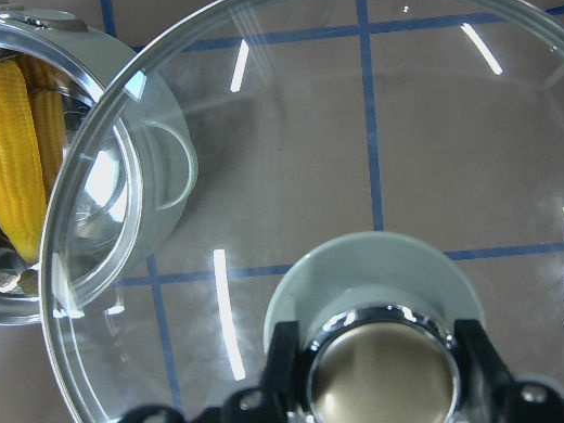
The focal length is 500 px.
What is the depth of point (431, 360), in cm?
13.2
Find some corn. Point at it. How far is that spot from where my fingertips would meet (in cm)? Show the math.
Where the fingertips would meet: at (376, 347), depth ≈ 16.0 cm
Corn: at (16, 187), depth ≈ 42.4 cm
Forward = object depth - fingertip depth = 42.4 - 16.0 = 26.4 cm
Right of the fingertips ≈ -28.8 cm
Down from the fingertips ≈ -3.6 cm
Total distance = √(forward² + right² + down²) = √(26.4² + (-28.8)² + (-3.6)²) = 39.2 cm
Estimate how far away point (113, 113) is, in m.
0.182
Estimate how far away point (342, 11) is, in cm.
46.3
